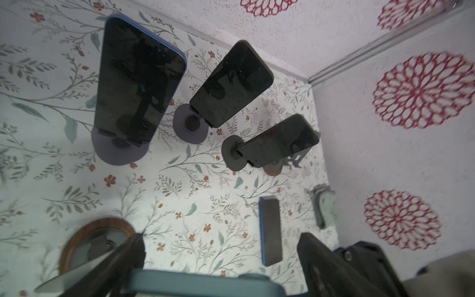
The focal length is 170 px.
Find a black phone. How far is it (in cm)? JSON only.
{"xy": [291, 136], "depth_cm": 29.9}
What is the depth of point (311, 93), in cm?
65.9
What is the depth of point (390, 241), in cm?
55.4
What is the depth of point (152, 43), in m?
0.15
